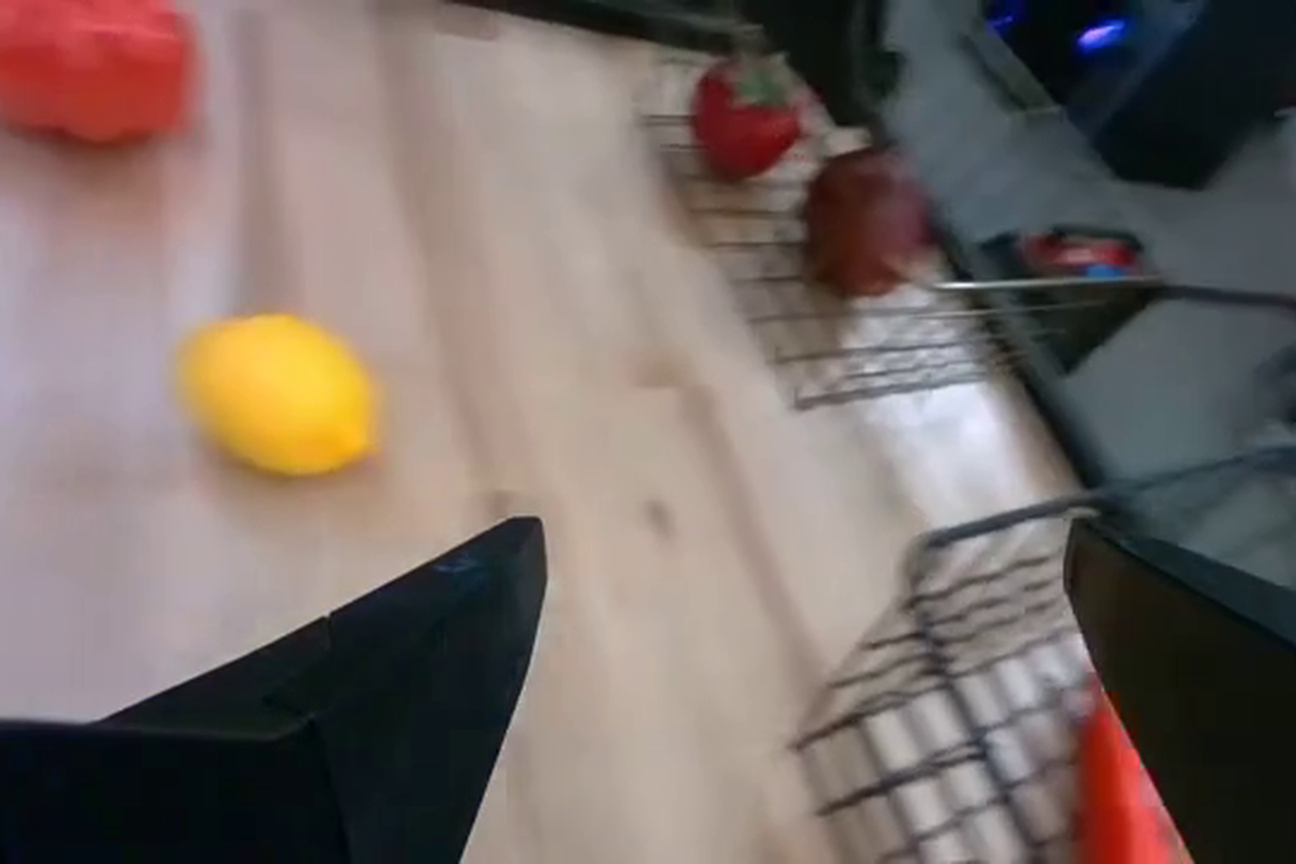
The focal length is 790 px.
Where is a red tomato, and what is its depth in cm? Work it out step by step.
Pixel: (742, 109)
Endpoints: (708, 69), (772, 165)
Apparent size = √((772 - 708)² + (165 - 69)²) = 115 px
True size ≈ 6.6 cm
Distance = focal length × true size / apparent size = 790 × 6.6 / 115 = 45.3 cm
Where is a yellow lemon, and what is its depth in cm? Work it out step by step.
Pixel: (279, 392)
Endpoints: (277, 315), (277, 471)
Apparent size = 471 - 315 = 156 px
True size ≈ 5.3 cm
Distance = focal length × true size / apparent size = 790 × 5.3 / 156 = 26.8 cm
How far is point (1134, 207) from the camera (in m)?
2.955
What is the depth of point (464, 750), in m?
0.083
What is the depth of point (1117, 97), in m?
2.942
